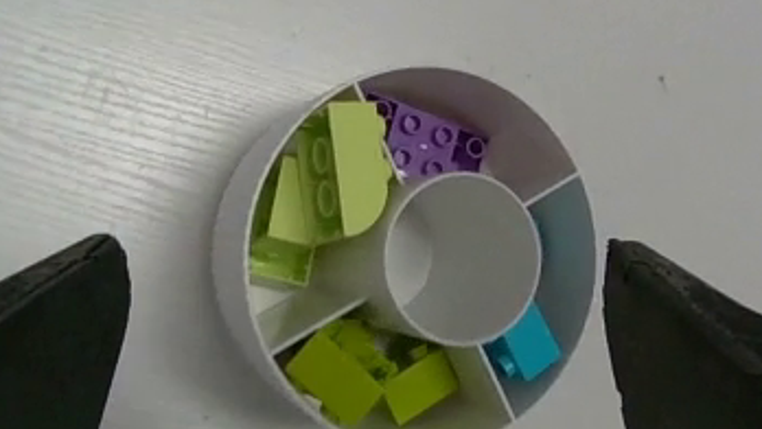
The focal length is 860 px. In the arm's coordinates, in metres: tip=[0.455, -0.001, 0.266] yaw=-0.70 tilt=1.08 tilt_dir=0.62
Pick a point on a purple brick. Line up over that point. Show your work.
Purple brick: pixel (436, 145)
Where the gripper would land: (146, 270)
Offset right in the picture ~ 0.115 m
Offset up in the picture ~ 0.055 m
Picture right, in the arm's axes = (cos(yaw), sin(yaw)) = (cos(-0.70), sin(-0.70)) = (0.765, -0.644)
Picture up, in the arm's axes = (-sin(yaw), cos(yaw)) = (0.644, 0.765)
Move = offset right * picture right + offset up * picture up = 0.115 * (0.765, -0.644) + 0.055 * (0.644, 0.765) = (0.123, -0.032) m
Target = tip + move = (0.455, -0.001) + (0.123, -0.032) = (0.578, -0.033) m
Length of the move = sqrt(0.123**2 + (-0.032)**2) = 0.127 m
Lined up already (within 0.02 m)? 0.127 >= 0.02, so no
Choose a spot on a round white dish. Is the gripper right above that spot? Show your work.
Round white dish: pixel (231, 263)
Where the gripper would land: (146, 270)
Offset right in the picture ~ 0.019 m
Offset up in the picture ~ 0.002 m
Picture right, in the arm's axes = (cos(yaw), sin(yaw)) = (cos(-0.70), sin(-0.70)) = (0.765, -0.644)
Picture up, in the arm's axes = (-sin(yaw), cos(yaw)) = (0.644, 0.765)
Move = offset right * picture right + offset up * picture up = 0.019 * (0.765, -0.644) + 0.002 * (0.644, 0.765) = (0.016, -0.011) m
Target = tip + move = (0.455, -0.001) + (0.016, -0.011) = (0.471, -0.012) m
Length of the move = sqrt(0.016**2 + (-0.011)**2) = 0.019 m
Lined up (within 0.02 m)? 0.019 < 0.02, so yes
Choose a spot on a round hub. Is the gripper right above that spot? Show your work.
Round hub: pixel (460, 252)
Where the gripper would land: (146, 270)
Offset right in the picture ~ 0.103 m
Offset up in the picture ~ 0.007 m
Picture right, in the arm's axes = (cos(yaw), sin(yaw)) = (cos(-0.70), sin(-0.70)) = (0.765, -0.644)
Picture up, in the arm's axes = (-sin(yaw), cos(yaw)) = (0.644, 0.765)
Move = offset right * picture right + offset up * picture up = 0.103 * (0.765, -0.644) + 0.007 * (0.644, 0.765) = (0.083, -0.061) m
Target = tip + move = (0.455, -0.001) + (0.083, -0.061) = (0.538, -0.062) m
Length of the move = sqrt(0.083**2 + (-0.061)**2) = 0.103 m
Lined up (within 0.02 m)? 0.103 >= 0.02, so no
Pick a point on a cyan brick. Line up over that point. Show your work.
Cyan brick: pixel (526, 344)
Where the gripper would land: (146, 270)
Offset right in the picture ~ 0.136 m
Offset up in the picture ~ -0.029 m
Picture right, in the arm's axes = (cos(yaw), sin(yaw)) = (cos(-0.70), sin(-0.70)) = (0.765, -0.644)
Picture up, in the arm's axes = (-sin(yaw), cos(yaw)) = (0.644, 0.765)
Move = offset right * picture right + offset up * picture up = 0.136 * (0.765, -0.644) + (-0.029) * (0.644, 0.765) = (0.085, -0.110) m
Target = tip + move = (0.455, -0.001) + (0.085, -0.110) = (0.540, -0.111) m
Length of the move = sqrt(0.085**2 + (-0.110)**2) = 0.139 m
Lined up already (within 0.02 m)? 0.139 >= 0.02, so no
